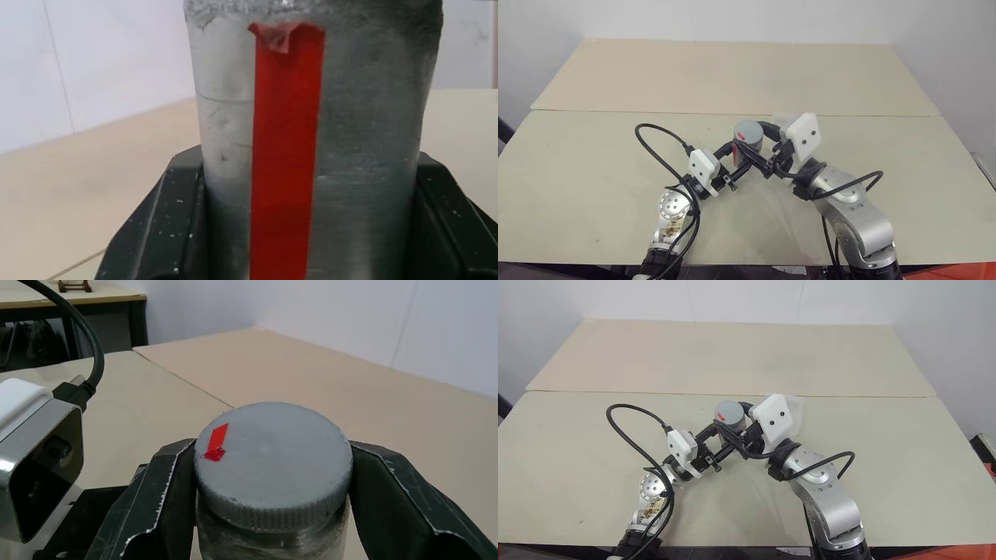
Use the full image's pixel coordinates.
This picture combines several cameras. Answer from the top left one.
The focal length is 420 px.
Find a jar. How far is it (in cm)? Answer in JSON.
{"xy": [313, 140], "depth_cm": 6.1}
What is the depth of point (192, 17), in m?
0.065
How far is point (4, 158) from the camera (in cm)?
54.3
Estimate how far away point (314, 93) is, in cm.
5.9
